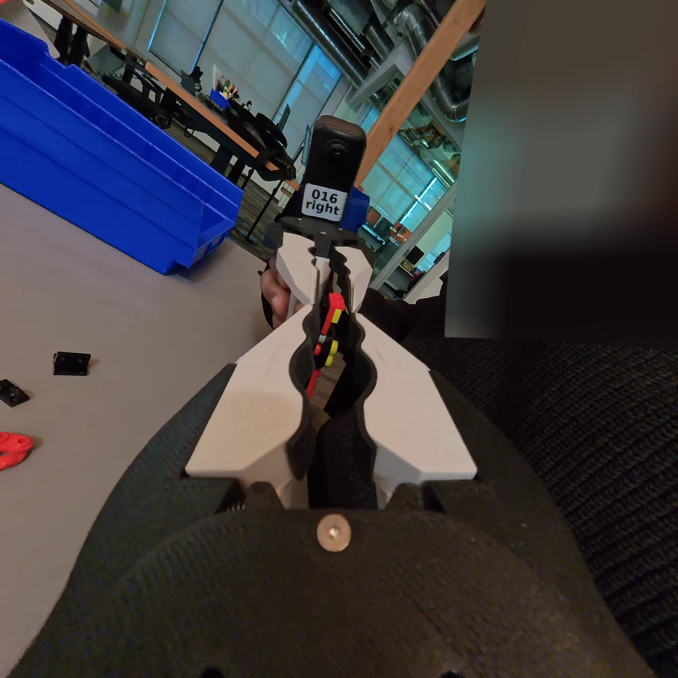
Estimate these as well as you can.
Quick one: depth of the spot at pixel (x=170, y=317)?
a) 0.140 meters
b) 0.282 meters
b
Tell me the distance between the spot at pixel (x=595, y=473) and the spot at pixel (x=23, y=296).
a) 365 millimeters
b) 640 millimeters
a
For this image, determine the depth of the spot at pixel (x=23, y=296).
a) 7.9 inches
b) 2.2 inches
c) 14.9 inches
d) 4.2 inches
a
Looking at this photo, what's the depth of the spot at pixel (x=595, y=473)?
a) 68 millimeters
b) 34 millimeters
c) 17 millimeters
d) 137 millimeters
d
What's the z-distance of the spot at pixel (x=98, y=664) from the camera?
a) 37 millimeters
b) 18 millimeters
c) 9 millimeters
a
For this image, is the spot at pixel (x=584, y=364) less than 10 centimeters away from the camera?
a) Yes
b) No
b
